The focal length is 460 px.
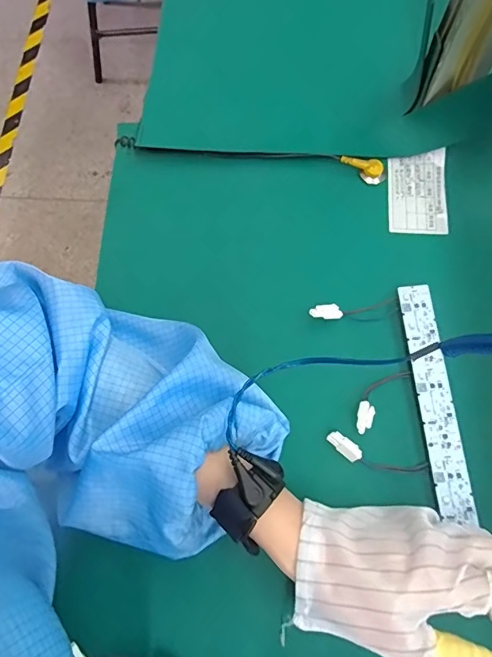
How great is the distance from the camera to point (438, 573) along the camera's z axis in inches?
10.59

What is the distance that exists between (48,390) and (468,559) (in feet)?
0.86

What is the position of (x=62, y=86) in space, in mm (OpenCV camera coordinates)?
(-596, -783, 1437)

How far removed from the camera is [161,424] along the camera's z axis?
30.3 cm

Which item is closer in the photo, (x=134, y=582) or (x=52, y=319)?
(x=52, y=319)

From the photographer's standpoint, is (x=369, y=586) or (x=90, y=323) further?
(x=90, y=323)

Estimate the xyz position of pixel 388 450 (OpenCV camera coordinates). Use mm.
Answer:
(105, 90, 353)

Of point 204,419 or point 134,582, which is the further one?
point 134,582

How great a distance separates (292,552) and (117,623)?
0.14m

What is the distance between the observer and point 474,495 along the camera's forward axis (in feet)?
1.12

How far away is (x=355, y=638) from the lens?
0.28 m

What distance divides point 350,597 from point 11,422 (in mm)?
216

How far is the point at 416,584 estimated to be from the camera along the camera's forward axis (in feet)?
0.88

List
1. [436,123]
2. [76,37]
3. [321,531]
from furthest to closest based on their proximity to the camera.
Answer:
1. [76,37]
2. [436,123]
3. [321,531]

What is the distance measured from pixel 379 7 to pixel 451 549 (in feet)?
1.70

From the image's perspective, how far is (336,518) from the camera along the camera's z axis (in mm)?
312

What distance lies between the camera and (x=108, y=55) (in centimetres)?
142.3

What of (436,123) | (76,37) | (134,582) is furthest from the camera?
(76,37)

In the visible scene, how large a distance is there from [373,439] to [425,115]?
0.29 meters

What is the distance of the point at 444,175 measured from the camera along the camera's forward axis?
1.425 feet

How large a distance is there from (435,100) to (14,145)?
138.3 cm

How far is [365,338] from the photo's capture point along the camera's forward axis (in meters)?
0.39

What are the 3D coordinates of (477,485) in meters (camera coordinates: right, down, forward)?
(0.166, 0.113, 0.346)
